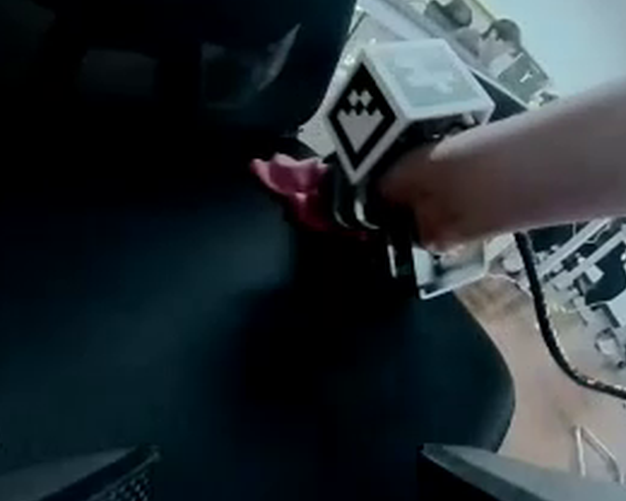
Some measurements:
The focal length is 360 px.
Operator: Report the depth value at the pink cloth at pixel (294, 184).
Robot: 0.378 m
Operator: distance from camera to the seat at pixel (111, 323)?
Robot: 0.184 m
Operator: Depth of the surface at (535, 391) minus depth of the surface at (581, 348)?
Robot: -0.883 m
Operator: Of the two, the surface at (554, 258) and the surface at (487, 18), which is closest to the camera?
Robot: The surface at (554, 258)
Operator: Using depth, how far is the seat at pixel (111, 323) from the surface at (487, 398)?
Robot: 0.317 m
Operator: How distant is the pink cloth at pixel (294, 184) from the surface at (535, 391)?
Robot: 1.815 m
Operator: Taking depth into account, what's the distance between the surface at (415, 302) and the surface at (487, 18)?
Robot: 4.016 m
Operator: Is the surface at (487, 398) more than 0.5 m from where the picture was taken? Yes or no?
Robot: No
